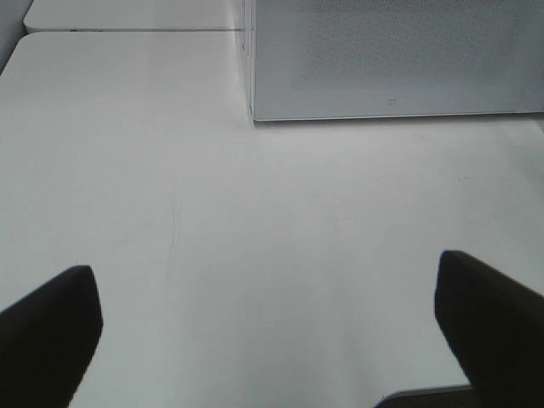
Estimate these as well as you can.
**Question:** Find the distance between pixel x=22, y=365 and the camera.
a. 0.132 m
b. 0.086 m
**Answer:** b. 0.086 m

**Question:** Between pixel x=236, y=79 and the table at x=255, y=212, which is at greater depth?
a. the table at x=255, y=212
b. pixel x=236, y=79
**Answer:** b. pixel x=236, y=79

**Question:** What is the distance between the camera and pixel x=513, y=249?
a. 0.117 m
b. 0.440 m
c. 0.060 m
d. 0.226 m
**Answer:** b. 0.440 m

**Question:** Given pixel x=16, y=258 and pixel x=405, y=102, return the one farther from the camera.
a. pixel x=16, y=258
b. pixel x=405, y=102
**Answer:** b. pixel x=405, y=102

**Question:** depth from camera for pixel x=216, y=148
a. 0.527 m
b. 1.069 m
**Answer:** a. 0.527 m

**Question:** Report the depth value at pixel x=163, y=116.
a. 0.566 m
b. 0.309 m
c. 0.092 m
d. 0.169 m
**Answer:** a. 0.566 m

